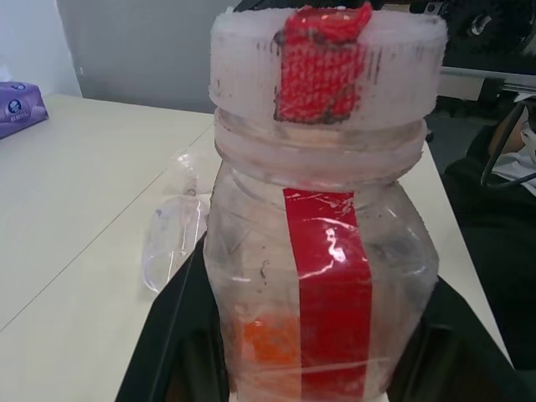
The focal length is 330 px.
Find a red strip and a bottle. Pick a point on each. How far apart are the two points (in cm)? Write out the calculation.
Red strip: at (332, 263), depth ≈ 5.6 cm
Bottle: at (296, 91), depth ≈ 5.9 cm
Offset in the image plane ≈ 3.0 cm
Depth offset = 5.9 - 5.6 = 0.3 cm
Distance = √(offset in the image plane² + depth offset²) = √(3.0² + 0.3²) = 3.0 cm
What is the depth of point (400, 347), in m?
0.063
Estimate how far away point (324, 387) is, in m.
0.063
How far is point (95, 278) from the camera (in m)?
0.309
